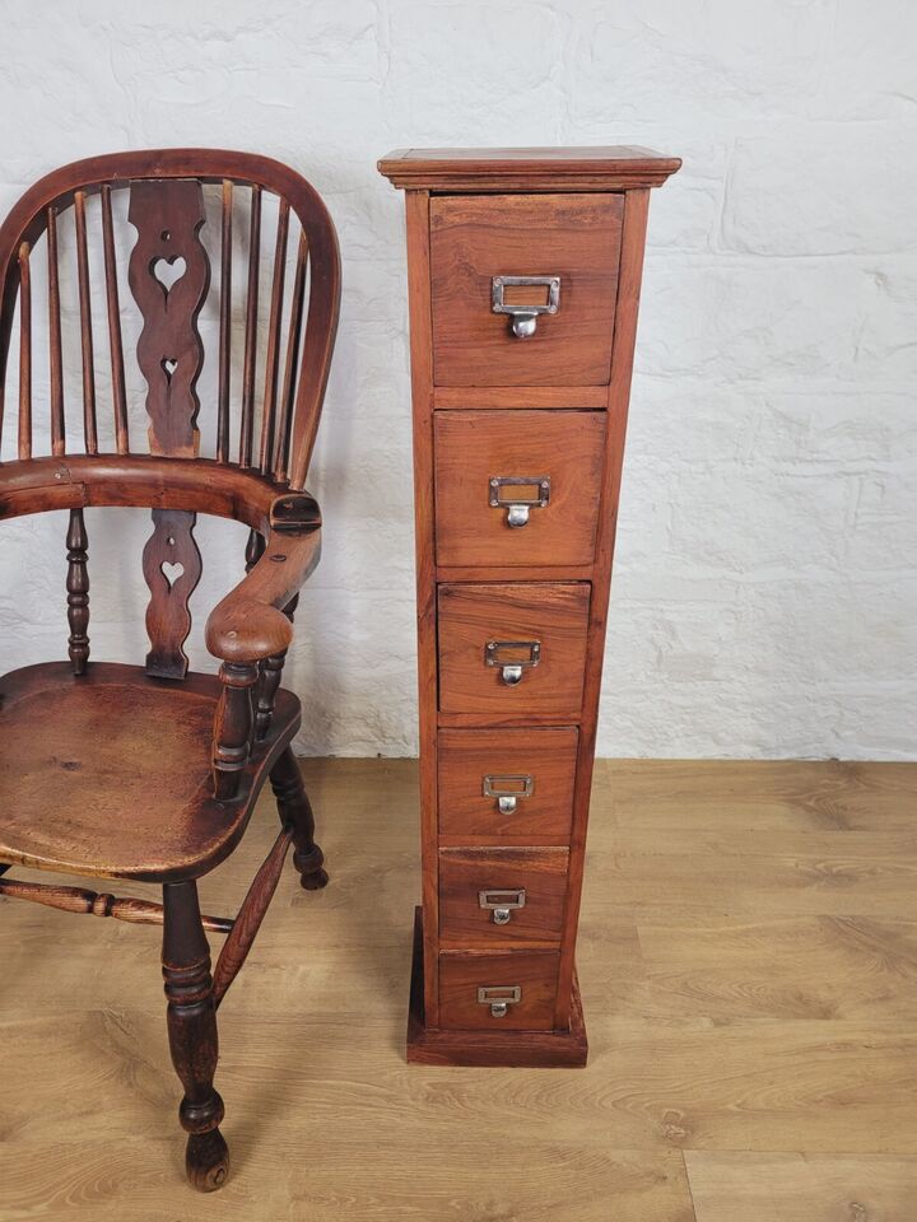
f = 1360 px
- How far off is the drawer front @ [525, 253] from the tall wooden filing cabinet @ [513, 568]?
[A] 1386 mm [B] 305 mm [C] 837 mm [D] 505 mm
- B
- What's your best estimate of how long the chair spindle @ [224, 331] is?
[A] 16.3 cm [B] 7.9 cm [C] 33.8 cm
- C
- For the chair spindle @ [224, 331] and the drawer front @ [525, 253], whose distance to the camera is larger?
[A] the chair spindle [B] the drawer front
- A
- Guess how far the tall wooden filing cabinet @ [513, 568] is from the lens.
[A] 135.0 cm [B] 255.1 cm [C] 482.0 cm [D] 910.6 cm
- A
